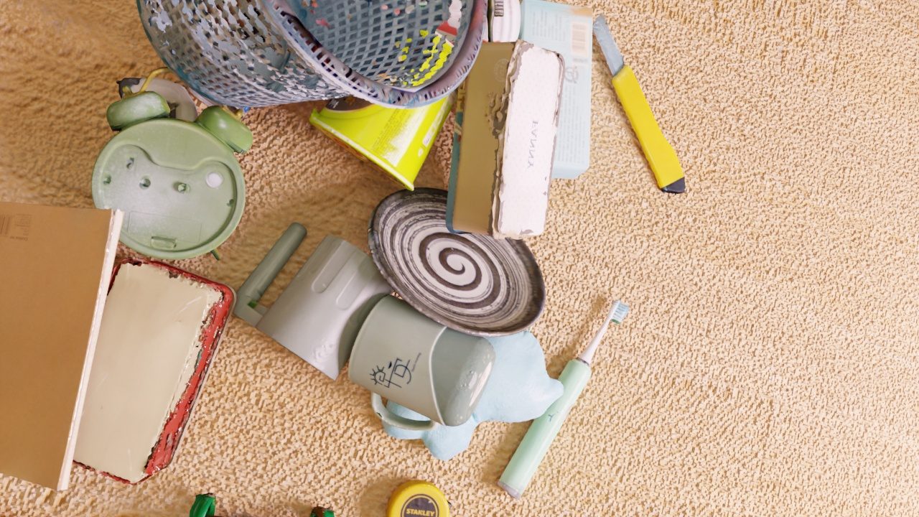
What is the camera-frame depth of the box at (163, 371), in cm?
53.0
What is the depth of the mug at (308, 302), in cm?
58.7
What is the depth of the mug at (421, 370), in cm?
57.1
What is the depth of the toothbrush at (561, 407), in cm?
65.5
